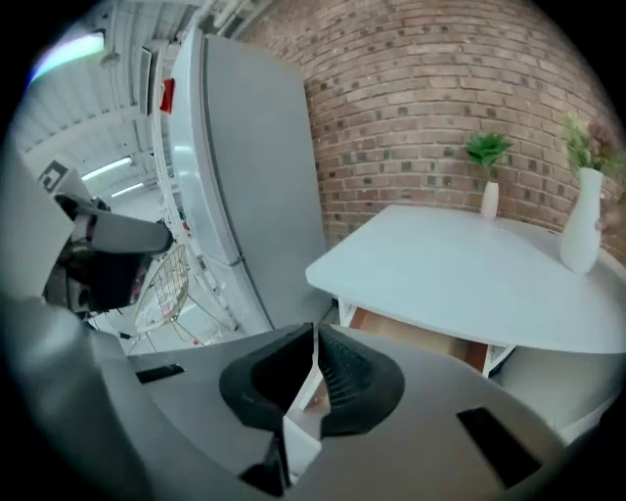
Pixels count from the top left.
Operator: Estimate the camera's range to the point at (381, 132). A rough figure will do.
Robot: Relative to the camera, the point at (381, 132) sits at a depth of 512 mm.
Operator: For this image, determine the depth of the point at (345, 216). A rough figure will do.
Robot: The distance from the camera to the point at (345, 216) is 811 mm.
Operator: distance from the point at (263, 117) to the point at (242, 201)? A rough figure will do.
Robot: The point at (263, 117) and the point at (242, 201) sit about 337 mm from each other.
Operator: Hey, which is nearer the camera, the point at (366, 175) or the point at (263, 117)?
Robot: Between the point at (366, 175) and the point at (263, 117), the one that comes first in depth is the point at (263, 117).
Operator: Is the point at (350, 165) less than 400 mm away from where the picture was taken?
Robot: No.
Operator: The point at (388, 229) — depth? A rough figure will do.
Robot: The depth of the point at (388, 229) is 380 mm.
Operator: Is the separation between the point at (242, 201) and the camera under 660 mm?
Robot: Yes.
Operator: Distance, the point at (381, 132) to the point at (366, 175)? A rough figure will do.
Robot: The distance from the point at (381, 132) to the point at (366, 175) is 210 mm.
